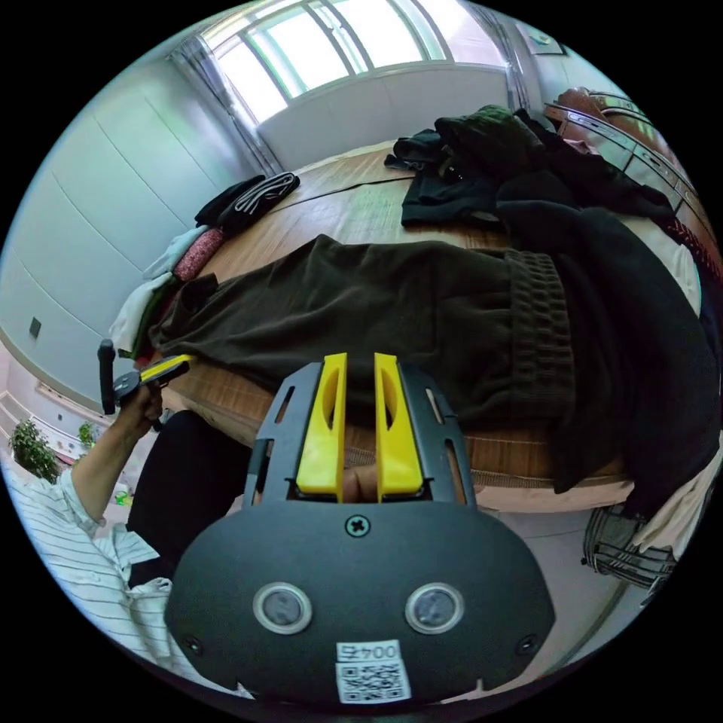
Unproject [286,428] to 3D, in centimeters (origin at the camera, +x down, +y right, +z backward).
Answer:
(2.3, -2.9, -7.7)

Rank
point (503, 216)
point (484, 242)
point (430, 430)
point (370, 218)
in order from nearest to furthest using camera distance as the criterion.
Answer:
point (430, 430)
point (503, 216)
point (484, 242)
point (370, 218)

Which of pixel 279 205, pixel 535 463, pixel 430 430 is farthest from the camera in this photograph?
pixel 279 205

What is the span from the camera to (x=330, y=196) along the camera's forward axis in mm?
558

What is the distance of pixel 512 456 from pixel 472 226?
380 millimetres

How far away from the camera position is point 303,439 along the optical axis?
7.3 cm

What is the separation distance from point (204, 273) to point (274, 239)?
16.84 inches

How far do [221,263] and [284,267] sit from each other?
507mm

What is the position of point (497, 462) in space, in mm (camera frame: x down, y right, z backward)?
(88, 128, -159)

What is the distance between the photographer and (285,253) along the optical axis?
1.503 feet

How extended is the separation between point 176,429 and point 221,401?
146mm

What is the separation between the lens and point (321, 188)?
639mm

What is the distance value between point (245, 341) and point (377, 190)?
0.549 meters

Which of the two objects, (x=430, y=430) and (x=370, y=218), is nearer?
(x=430, y=430)

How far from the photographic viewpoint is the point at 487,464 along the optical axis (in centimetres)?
16.3

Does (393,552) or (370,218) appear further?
(370,218)

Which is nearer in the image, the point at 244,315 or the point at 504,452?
the point at 504,452

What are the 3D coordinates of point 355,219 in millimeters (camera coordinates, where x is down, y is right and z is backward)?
(-351, -12, -425)

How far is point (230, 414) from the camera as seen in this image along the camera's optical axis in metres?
0.305

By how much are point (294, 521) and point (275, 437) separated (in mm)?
35

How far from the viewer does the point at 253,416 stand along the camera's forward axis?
284 millimetres

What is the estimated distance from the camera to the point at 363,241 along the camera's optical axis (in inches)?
14.69

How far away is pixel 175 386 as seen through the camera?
410 mm
